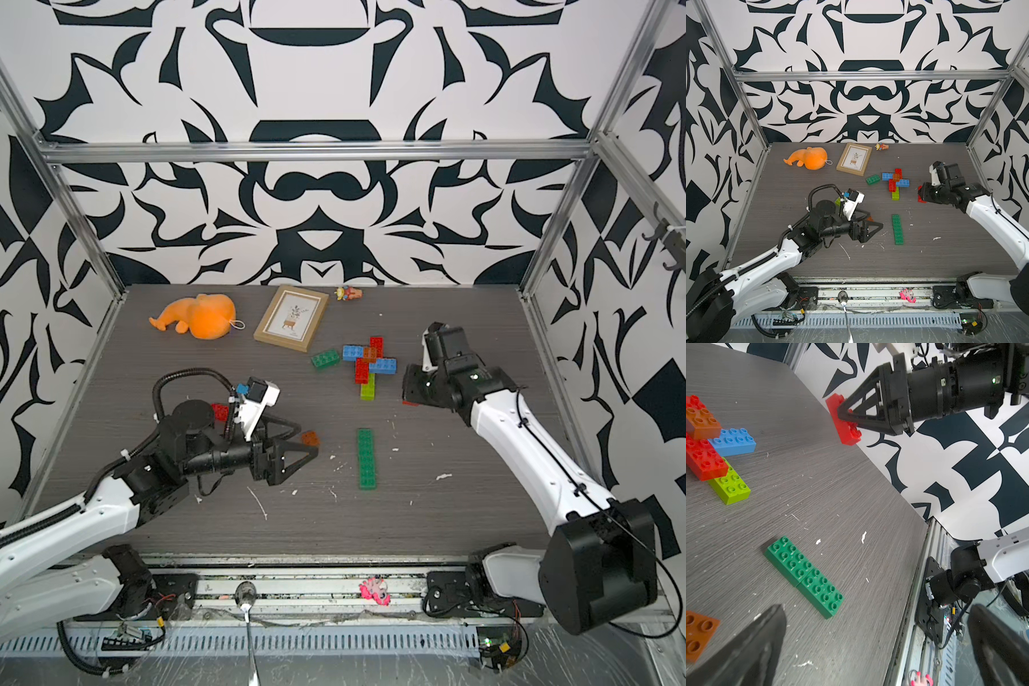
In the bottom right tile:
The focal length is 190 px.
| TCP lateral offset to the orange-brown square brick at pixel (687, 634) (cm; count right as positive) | -16.8 |
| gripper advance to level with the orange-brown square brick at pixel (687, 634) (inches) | 1.7 |
